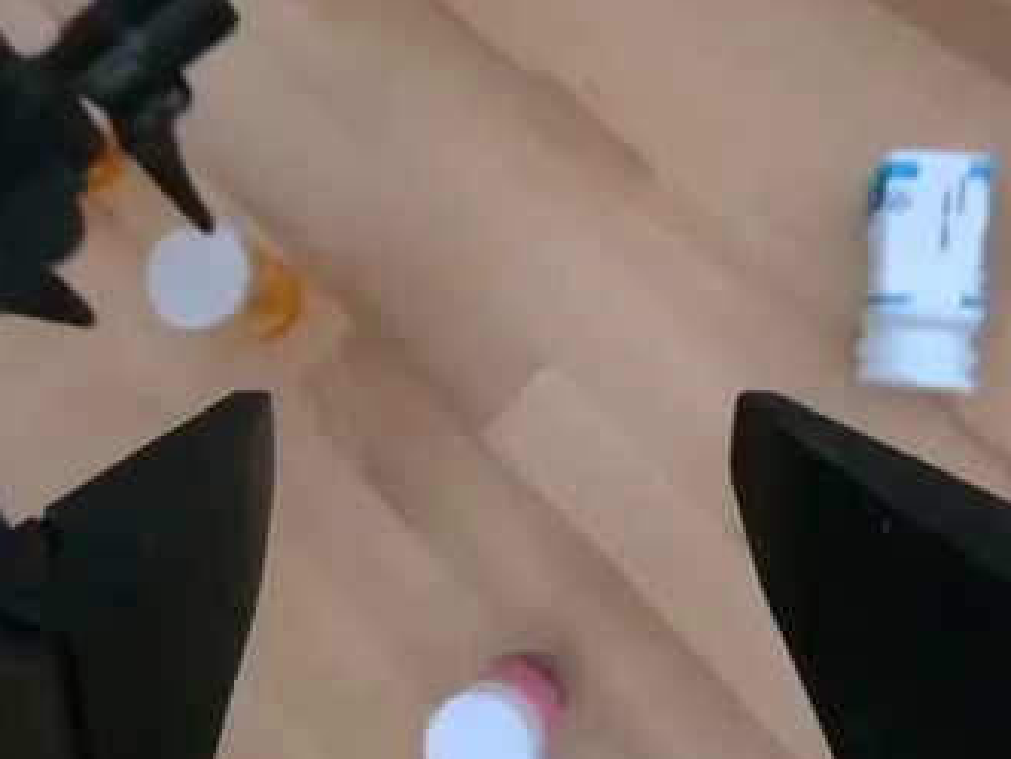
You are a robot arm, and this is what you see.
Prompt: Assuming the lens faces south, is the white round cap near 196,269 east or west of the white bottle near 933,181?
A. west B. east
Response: B

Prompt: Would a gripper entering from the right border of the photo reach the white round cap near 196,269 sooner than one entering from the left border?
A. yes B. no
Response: B

